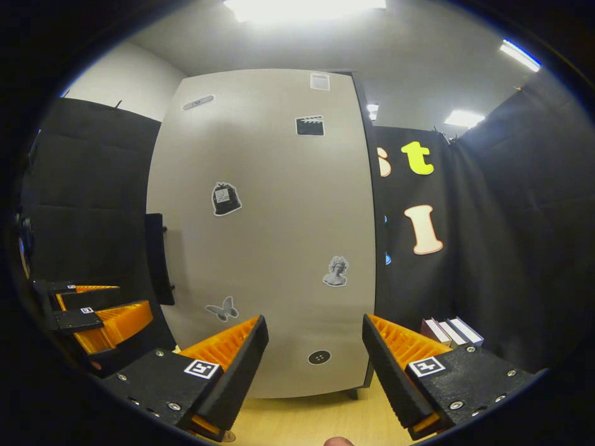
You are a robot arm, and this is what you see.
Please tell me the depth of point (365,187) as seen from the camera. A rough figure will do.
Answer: The camera is 12 inches from point (365,187).
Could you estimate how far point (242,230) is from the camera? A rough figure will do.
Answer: Roughly 11 inches.
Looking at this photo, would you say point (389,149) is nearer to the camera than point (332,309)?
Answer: No.
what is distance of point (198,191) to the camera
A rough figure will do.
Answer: About 10 inches.
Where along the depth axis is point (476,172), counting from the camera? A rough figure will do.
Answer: Approximately 29 inches.
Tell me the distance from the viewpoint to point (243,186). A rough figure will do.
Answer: Estimated at 11 inches.
